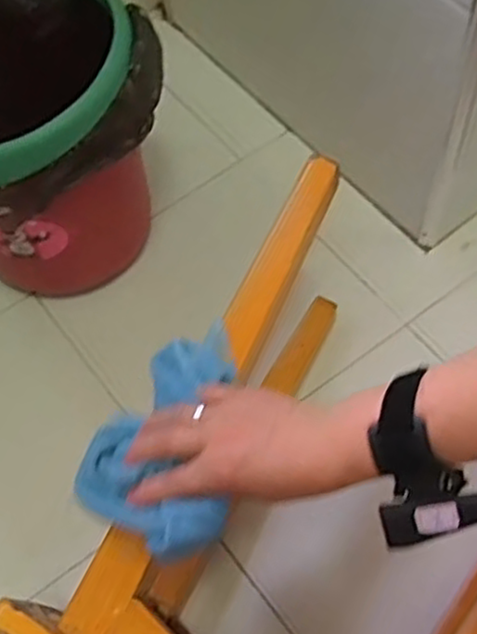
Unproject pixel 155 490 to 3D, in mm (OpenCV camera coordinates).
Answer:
(-55, 117, 468)

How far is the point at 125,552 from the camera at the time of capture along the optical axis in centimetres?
48.9

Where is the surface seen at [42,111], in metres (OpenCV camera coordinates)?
(-0.191, -0.196, 0.738)

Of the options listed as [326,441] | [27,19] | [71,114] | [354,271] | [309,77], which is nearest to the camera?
[326,441]

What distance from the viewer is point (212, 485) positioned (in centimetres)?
44.3

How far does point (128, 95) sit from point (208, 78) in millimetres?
356

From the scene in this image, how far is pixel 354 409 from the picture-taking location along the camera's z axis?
42.8cm

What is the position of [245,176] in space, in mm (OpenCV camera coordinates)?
(9, -164, 885)

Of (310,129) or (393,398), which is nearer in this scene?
(393,398)

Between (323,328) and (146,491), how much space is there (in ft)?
1.08

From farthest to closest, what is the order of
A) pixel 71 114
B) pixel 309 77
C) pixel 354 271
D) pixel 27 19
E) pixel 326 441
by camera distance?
pixel 309 77 > pixel 354 271 > pixel 27 19 > pixel 71 114 > pixel 326 441

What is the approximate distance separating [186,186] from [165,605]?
50.6 centimetres

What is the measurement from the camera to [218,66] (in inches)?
38.86

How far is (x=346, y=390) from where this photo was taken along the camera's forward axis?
29.93 inches

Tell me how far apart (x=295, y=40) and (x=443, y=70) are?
0.21m

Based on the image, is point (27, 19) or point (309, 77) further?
point (309, 77)

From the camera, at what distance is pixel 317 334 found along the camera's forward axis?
2.445 ft

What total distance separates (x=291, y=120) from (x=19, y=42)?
0.34 m

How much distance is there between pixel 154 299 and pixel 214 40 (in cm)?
38.4

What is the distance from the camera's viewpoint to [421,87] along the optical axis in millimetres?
812

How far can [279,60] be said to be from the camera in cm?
94.1

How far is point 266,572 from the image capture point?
640mm

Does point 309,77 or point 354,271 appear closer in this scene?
point 354,271
